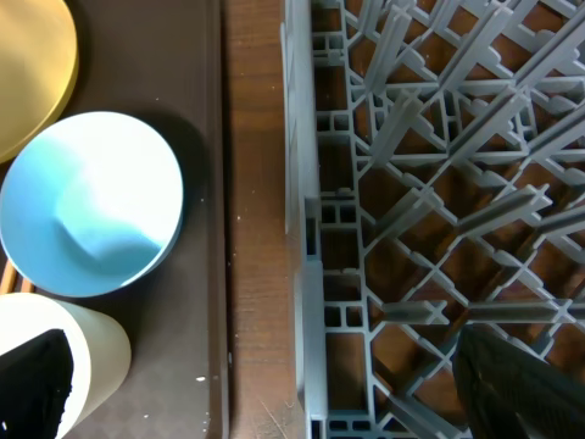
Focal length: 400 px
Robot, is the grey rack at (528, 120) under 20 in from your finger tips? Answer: Yes.
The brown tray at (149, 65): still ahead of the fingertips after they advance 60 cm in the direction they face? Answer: No.
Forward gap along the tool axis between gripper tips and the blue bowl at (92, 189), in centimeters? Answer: 19.7 cm.
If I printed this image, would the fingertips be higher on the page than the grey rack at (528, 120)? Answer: No.
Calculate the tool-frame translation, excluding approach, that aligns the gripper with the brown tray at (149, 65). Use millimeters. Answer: Left 87 mm, then up 51 mm.
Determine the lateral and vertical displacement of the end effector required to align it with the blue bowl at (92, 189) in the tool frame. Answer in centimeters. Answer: Left 12.0 cm, then down 3.0 cm.
